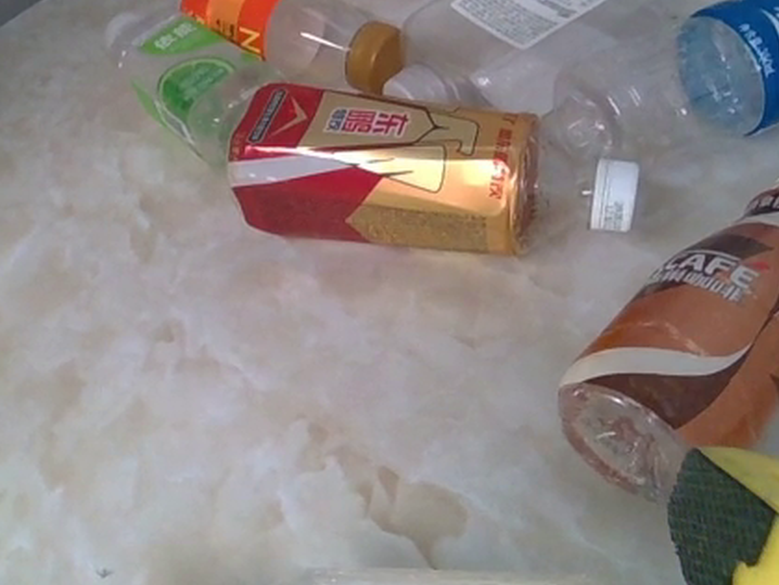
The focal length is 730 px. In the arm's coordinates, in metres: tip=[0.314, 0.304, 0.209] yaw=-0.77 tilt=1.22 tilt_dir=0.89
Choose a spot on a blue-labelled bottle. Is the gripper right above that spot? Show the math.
Blue-labelled bottle: at (770, 52)
Going straight down, the gripper lands: below the picture
Error right in the picture: about 0.173 m
Error up in the picture: about 0.226 m
Picture right, in the arm's axes = (cos(yaw), sin(yaw)) = (cos(-0.77), sin(-0.77)) = (0.718, -0.696)
Picture up, in the arm's axes = (-sin(yaw), cos(yaw)) = (0.696, 0.718)
Move = error right * picture right + error up * picture up = 0.173 * (0.718, -0.696) + 0.226 * (0.696, 0.718) = (0.282, 0.042) m
New position = tip + move = (0.314, 0.304) + (0.282, 0.042) = (0.596, 0.346) m
Distance to move = sqrt(0.282^2 + 0.042^2) = 0.285 m
Lined up (within 0.02 m)? 0.285 >= 0.02, so no
